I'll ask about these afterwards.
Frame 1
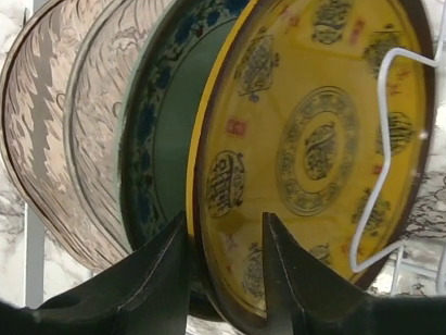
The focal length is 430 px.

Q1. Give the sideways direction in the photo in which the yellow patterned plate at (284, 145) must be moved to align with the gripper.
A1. left

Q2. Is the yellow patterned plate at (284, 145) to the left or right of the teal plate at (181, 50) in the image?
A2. right

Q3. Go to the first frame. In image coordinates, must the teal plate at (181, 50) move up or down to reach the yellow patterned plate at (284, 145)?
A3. down

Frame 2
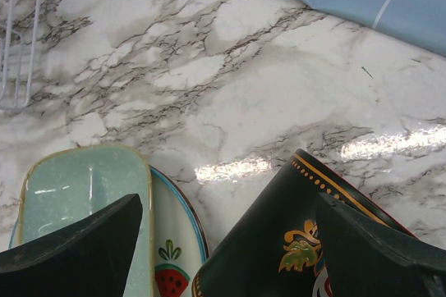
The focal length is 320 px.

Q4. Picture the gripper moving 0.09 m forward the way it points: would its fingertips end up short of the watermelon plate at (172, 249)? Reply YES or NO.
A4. NO

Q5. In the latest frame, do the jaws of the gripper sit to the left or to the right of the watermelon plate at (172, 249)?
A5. right

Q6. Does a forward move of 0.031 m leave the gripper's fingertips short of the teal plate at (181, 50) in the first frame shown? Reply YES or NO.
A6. YES

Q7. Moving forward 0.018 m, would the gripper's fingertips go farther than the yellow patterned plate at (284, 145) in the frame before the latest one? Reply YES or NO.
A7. NO

